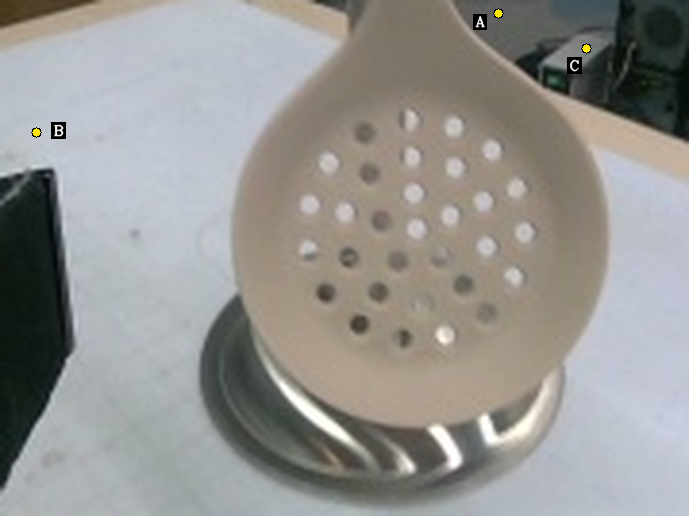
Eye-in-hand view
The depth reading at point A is 2.513 metres.
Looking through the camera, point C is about 1.859 metres away.
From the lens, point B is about 0.523 metres away.
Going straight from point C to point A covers 0.714 metres.
